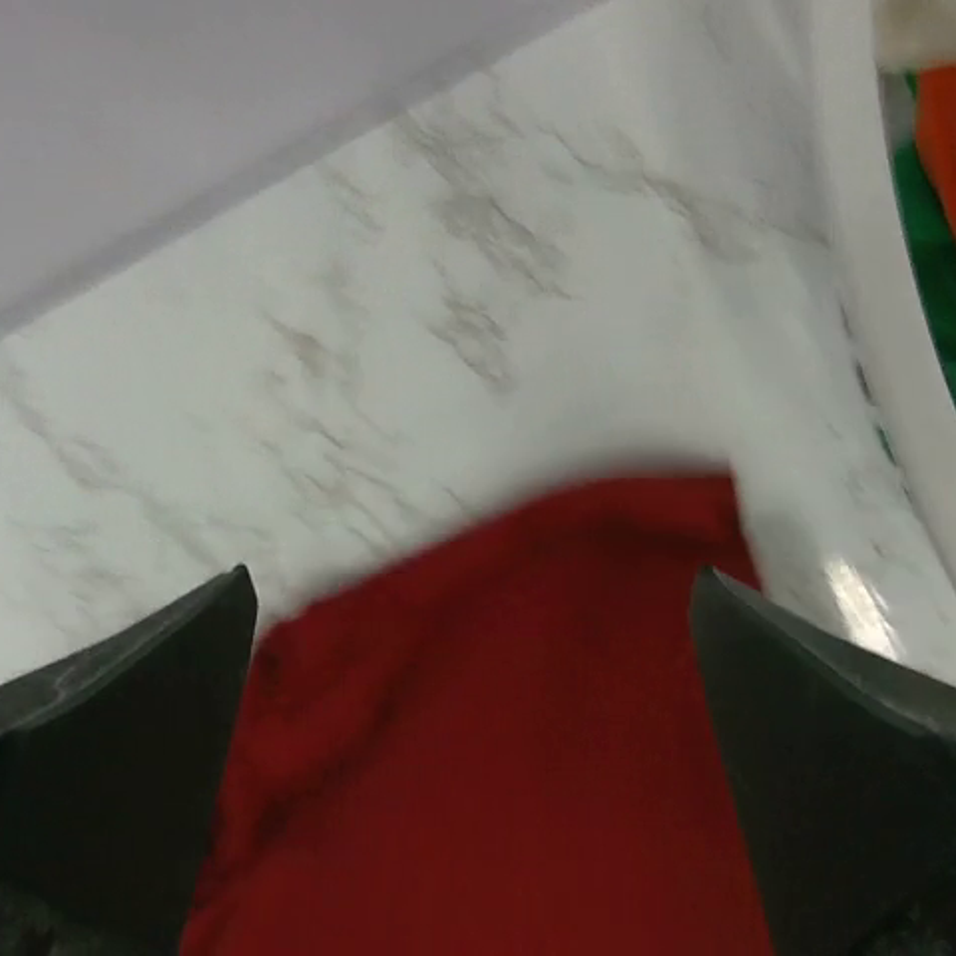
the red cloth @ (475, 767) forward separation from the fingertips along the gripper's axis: 5 centimetres
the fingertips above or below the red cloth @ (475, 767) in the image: above
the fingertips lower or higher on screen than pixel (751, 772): higher
